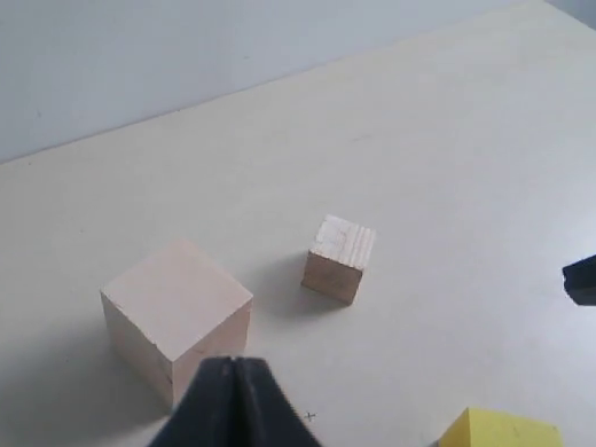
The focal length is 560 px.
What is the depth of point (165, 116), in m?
0.662
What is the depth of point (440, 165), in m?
0.640
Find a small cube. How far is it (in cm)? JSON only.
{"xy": [178, 312], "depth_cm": 39.4}
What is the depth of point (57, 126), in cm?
59.9
